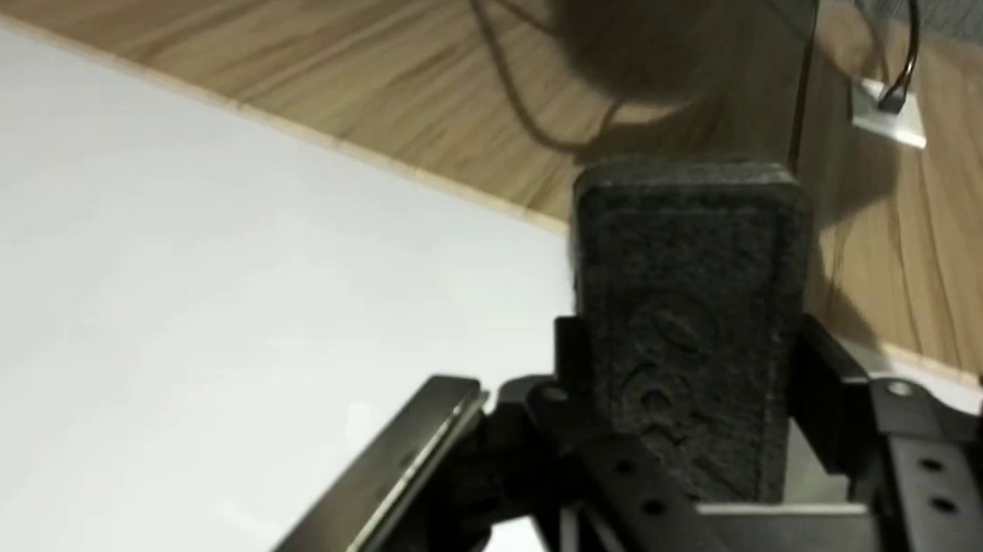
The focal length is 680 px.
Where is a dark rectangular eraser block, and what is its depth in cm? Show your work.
Pixel: (691, 273)
Opposite edges: (588, 330), (794, 330)
Size in the image = 794 - 588 = 206 px
Real size: about 4.8 cm
Distance from the camera = focal length * real size / size in the image = 680 * 4.8 / 206 = 15.8 cm
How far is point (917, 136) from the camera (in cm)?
78.0
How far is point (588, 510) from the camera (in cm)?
9.3
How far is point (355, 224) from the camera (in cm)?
45.6
